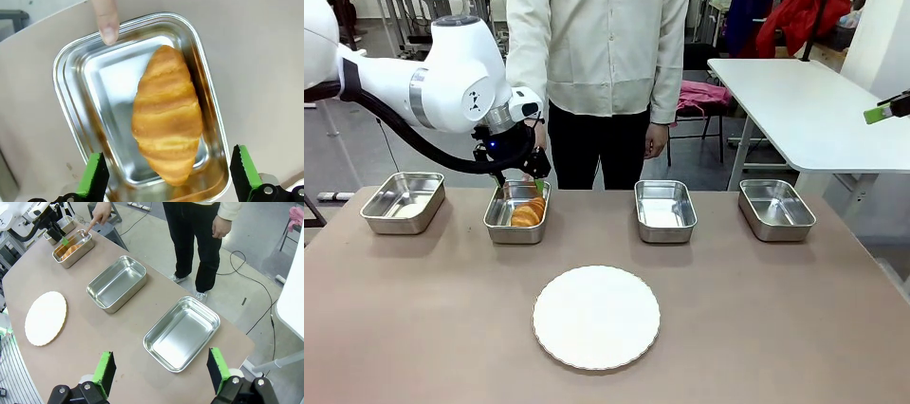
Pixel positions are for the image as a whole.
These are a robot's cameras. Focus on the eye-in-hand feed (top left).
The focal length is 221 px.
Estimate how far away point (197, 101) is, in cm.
19.7
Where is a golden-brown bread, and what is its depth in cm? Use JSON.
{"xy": [167, 115], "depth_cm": 19.3}
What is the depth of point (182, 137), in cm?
19.4
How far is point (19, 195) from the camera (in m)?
0.260
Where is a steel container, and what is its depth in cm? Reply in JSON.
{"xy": [79, 69], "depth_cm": 21.3}
